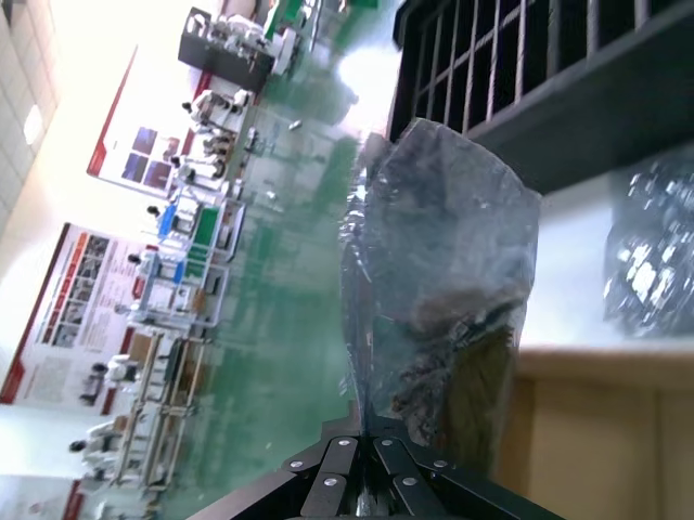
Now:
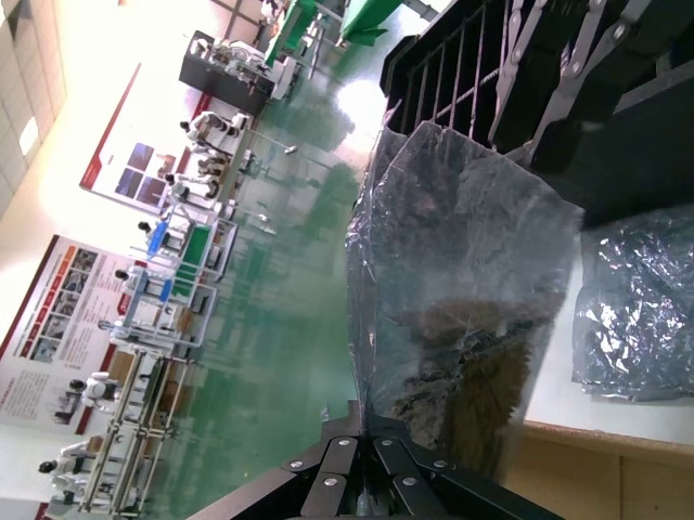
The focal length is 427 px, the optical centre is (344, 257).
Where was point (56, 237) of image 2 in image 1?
[68, 225]
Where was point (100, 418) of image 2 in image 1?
[124, 399]
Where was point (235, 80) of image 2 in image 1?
[235, 57]
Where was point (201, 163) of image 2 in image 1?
[205, 143]
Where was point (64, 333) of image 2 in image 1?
[83, 318]
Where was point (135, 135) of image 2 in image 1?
[137, 119]
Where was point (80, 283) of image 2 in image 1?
[95, 269]
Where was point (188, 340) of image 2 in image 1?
[203, 320]
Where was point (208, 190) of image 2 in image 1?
[215, 170]
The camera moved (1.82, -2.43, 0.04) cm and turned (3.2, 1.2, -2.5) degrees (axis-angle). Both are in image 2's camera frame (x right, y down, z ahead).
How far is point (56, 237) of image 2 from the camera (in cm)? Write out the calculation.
In image 1: (68, 225)
Lens distortion: small
Without the rotation = (68, 225) rotated by (-3.2, -1.2, 2.5) degrees = (57, 236)
Disparity in x = 57 - 56 = 1 px, too small to triangulate
Depth ≈ 643.3 cm
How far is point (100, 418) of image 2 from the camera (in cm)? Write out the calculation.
In image 1: (124, 399)
Lens distortion: small
Without the rotation = (124, 399) rotated by (-3.2, -1.2, 2.5) degrees = (101, 417)
Disparity in x = 101 - 100 = 1 px, too small to triangulate
Depth ≈ 641.1 cm
